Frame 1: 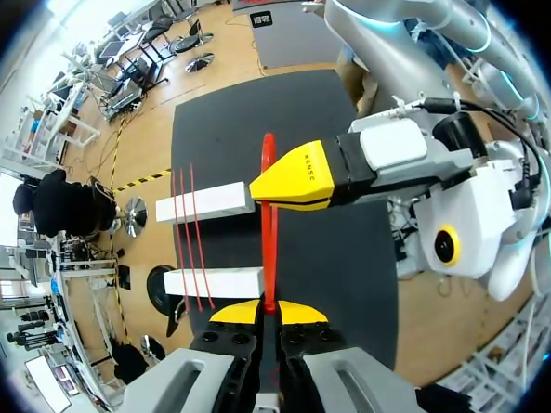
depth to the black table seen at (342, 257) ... 529 mm
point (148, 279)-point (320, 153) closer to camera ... Point (320, 153)
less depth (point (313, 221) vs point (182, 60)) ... Point (313, 221)
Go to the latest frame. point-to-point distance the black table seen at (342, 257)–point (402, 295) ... 1100 mm
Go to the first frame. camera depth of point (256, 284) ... 436 mm
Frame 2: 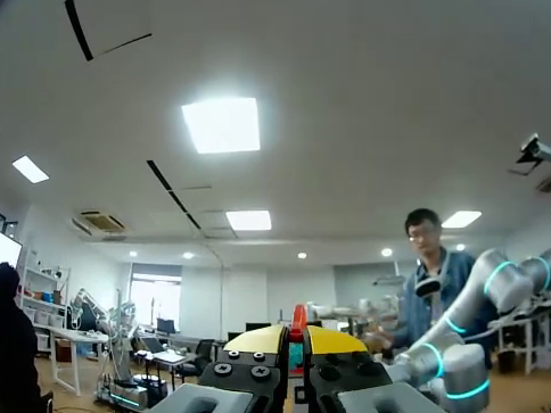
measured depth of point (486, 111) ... 1412 mm
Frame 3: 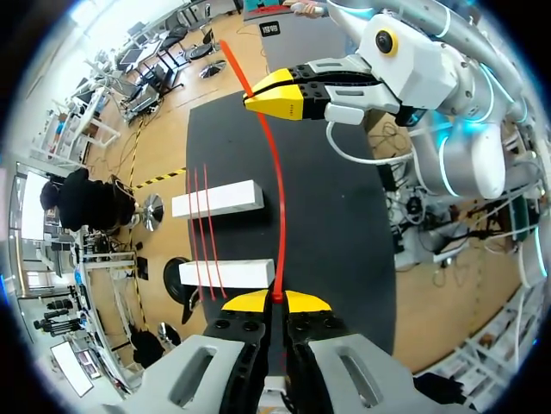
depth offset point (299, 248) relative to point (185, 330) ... -808 mm
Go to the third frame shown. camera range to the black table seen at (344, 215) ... 544 mm
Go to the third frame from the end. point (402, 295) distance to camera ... 1140 mm
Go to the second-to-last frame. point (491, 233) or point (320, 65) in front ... Point (320, 65)
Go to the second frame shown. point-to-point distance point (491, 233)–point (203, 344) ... 6917 mm
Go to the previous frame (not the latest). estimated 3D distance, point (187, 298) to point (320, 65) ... 5136 mm
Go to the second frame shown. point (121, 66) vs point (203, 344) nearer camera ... Point (121, 66)
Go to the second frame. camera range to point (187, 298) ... 4891 mm
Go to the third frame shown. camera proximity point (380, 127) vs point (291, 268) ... Point (291, 268)
